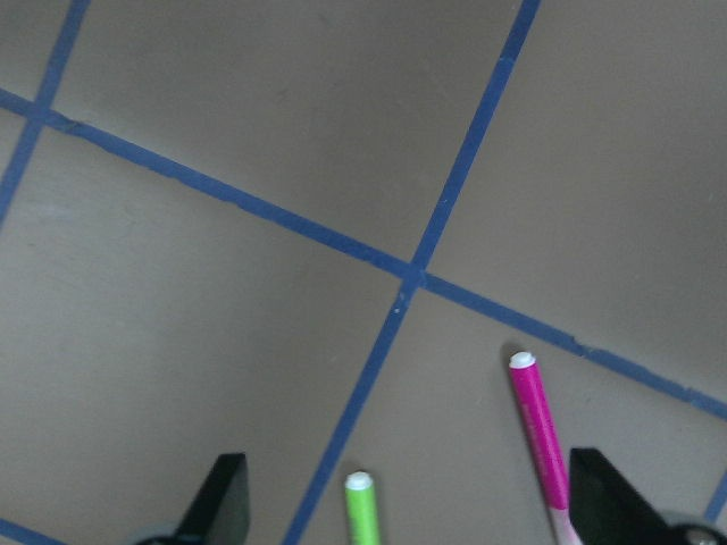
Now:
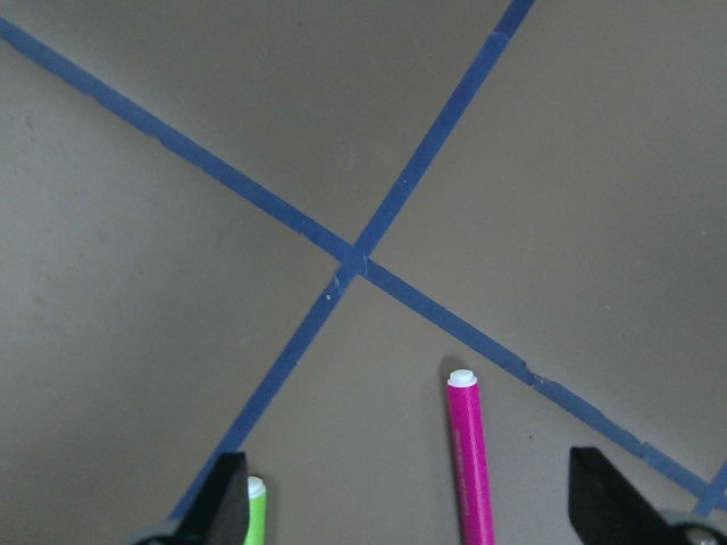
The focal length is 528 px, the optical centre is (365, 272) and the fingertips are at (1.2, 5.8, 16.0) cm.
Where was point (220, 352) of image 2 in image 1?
[314, 373]
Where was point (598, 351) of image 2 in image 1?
[634, 317]
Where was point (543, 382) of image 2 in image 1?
[592, 351]
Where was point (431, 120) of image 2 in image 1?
[458, 144]
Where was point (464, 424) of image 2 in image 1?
[530, 398]
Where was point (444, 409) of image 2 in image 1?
[510, 388]
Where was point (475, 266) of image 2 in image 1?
[516, 262]
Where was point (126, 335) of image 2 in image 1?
[234, 372]
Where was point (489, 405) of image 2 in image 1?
[548, 379]
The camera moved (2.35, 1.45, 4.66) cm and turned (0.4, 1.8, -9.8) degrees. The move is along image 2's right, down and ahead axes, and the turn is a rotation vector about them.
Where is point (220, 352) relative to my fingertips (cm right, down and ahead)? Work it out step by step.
Match in image 1: (314, 373)
Lens distortion: small
Corrected for the turn = (314, 373) rotated by (-0.4, -1.8, 9.8) degrees = (280, 366)
Shift in x = 280 - 220 = 60 px
Pixels from centre = 280 - 365 = -85 px
Depth = (focal length · move right - pixels from centre · move ahead) / shift = (528 · 2.35 - (-85) · 4.66) / 60 = (1240.8 - (-396.1)) / 60 = 1636.9 / 60 = 27.3 cm
Right of the camera = (x - centre x) · depth / focal length = (220 - 365) · 27.3 / 528 = -7.5 cm
Down from the camera = (y - centre y) · depth / focal length = (352 - 272) · 27.3 / 528 = 4.1 cm
From the fingertips = (right, down, depth) - fingertips = (-7.5, 4.1, 27.3) - (1.2, 5.8, 16.0) = (-8.7, -1.7, 11.3) cm
If I closed now, would that point be between the fingertips? no
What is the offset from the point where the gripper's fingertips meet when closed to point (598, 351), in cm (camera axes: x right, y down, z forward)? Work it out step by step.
Match in image 1: (634, 317)
Lens distortion: small
Corrected for the turn = (634, 317) rotated by (-0.4, -1.8, 9.8) degrees = (602, 363)
Shift in y = 363 - 351 = 12 px
Pixels from centre = 363 - 272 = 91 px
Depth = (focal length · move down - pixels from centre · move ahead) / shift = (528 · 1.45 - 91 · 4.66) / 12 = (765.6 - 424.06) / 12 = 341.54 / 12 = 28.5 cm
Right of the camera = (x - centre x) · depth / focal length = (598 - 365) · 28.5 / 528 = 12.6 cm
Down from the camera = (y - centre y) · depth / focal length = (351 - 272) · 28.5 / 528 = 4.3 cm
From the fingertips = (right, down, depth) - fingertips = (12.6, 4.3, 28.5) - (1.2, 5.8, 16.0) = (11.4, -1.5, 12.5) cm
If I closed now, would that point be between the fingertips? no
